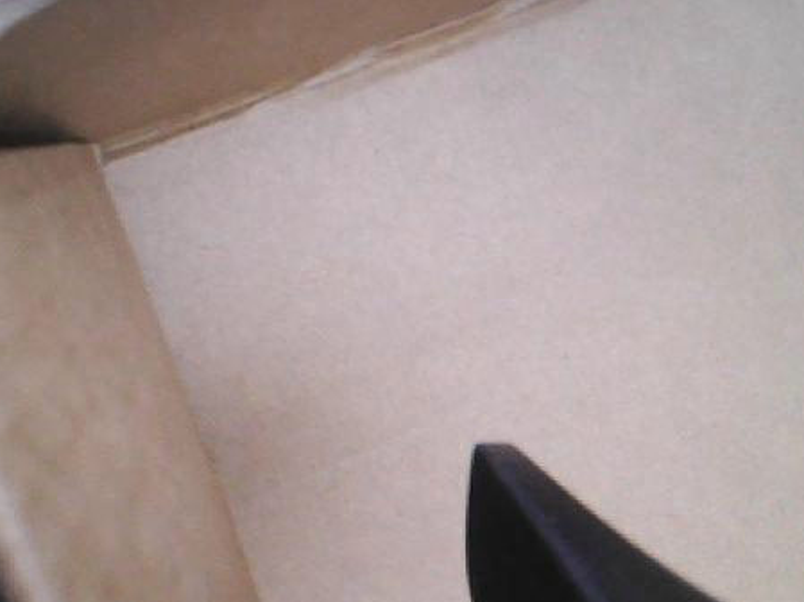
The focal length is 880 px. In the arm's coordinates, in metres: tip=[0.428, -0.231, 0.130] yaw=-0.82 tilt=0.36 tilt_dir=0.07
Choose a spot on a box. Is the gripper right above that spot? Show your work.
Box: pixel (276, 203)
Spot straight below the gripper: (229, 430)
Error right in the picture ~ 0.010 m
Error up in the picture ~ 0.043 m
Picture right, in the arm's axes = (cos(yaw), sin(yaw)) = (cos(-0.82), sin(-0.82)) = (0.682, -0.731)
Picture up, in the arm's axes = (-sin(yaw), cos(yaw)) = (0.731, 0.682)
Move = error right * picture right + error up * picture up = 0.010 * (0.682, -0.731) + 0.043 * (0.731, 0.682) = (0.038, 0.022) m
New position = tip + move = (0.428, -0.231) + (0.038, 0.022) = (0.466, -0.209) m
Distance to move = sqrt(0.038**2 + 0.022**2) = 0.044 m
Lined up (within 0.02 m)? 0.044 >= 0.02, so no
